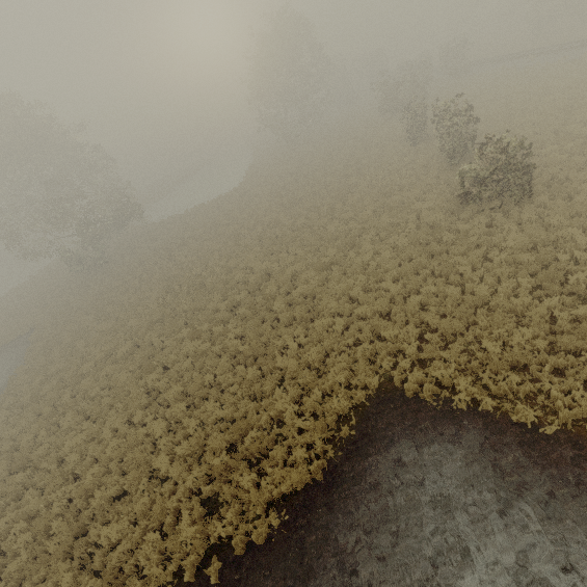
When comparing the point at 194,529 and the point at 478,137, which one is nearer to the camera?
the point at 194,529

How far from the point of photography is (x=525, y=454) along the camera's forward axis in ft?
24.4

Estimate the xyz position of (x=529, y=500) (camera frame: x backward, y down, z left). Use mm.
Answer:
(-6869, 4282, -4914)

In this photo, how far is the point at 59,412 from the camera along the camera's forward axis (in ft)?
55.5

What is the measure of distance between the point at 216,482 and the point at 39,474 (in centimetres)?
890

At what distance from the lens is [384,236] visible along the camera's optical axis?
55.9 ft

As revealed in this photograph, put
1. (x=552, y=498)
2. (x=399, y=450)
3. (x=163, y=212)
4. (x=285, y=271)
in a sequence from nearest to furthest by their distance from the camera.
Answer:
1. (x=552, y=498)
2. (x=399, y=450)
3. (x=285, y=271)
4. (x=163, y=212)

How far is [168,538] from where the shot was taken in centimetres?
943

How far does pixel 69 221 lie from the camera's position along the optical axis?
32.5m

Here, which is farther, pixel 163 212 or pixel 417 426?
pixel 163 212

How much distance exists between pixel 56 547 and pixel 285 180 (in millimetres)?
29321

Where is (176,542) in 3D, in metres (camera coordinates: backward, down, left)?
(-9.32, 6.63, 3.11)

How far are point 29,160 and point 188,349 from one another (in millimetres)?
27458

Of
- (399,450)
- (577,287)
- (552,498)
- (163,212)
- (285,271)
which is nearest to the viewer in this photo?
(552,498)

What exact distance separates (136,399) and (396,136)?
2939cm

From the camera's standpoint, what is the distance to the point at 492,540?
6.69 m

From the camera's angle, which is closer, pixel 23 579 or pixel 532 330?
pixel 532 330

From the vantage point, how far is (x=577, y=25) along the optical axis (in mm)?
33356
